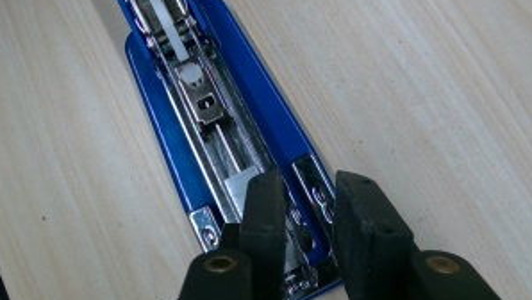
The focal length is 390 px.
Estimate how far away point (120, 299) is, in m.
0.161
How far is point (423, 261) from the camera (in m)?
0.071
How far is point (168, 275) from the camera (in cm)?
16.0
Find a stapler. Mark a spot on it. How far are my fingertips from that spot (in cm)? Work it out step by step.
Where the fingertips would meet: at (305, 202), depth ~ 11.2 cm
Stapler: at (231, 136), depth ~ 14.1 cm
Forward = object depth - fingertip depth = 14.1 - 11.2 = 2.9 cm
Right of the fingertips ~ -2.4 cm
Down from the fingertips ~ -2.2 cm
Total distance = sqrt(forward**2 + right**2 + down**2) = sqrt(2.9**2 + (-2.4)**2 + (-2.2)**2) = 4.4 cm
